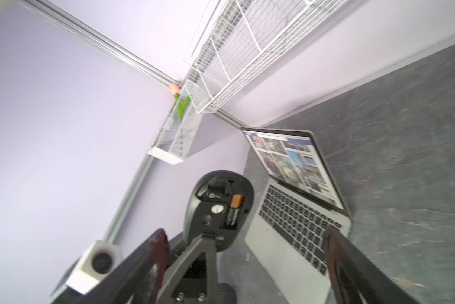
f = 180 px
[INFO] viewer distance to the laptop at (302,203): 48.5 cm
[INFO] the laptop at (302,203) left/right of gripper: right
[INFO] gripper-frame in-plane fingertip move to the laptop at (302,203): 14.9 cm right / 27.8 cm down
